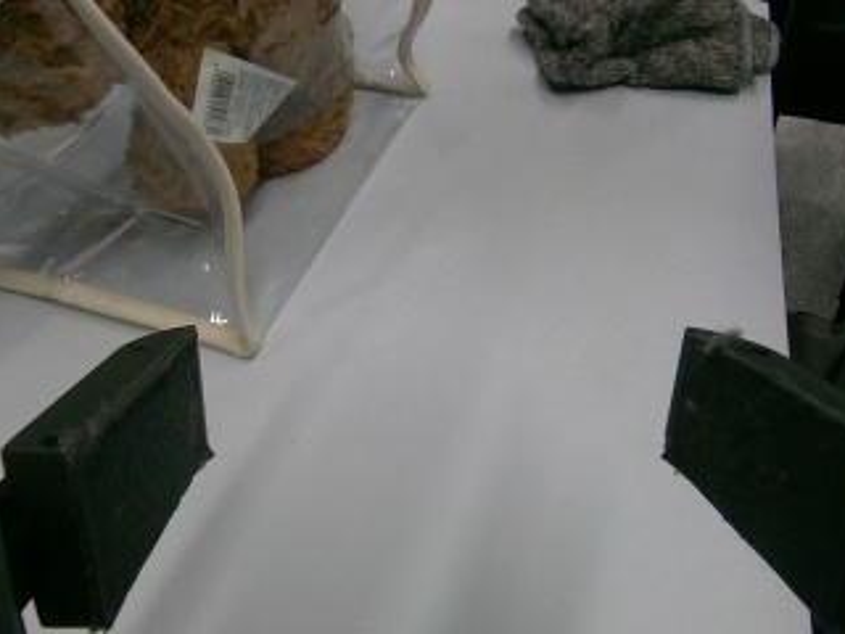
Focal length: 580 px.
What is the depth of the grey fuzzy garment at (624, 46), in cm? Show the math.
True size ~ 16.3 cm
Opposite edges: (532, 46), (777, 46)
Size in pixels = 777 - 532 = 245 px
Distance = focal length * true size / size in pixels = 580 * 16.3 / 245 = 38.6 cm
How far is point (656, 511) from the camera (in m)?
0.206
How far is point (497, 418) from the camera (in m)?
0.232
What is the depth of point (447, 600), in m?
0.187
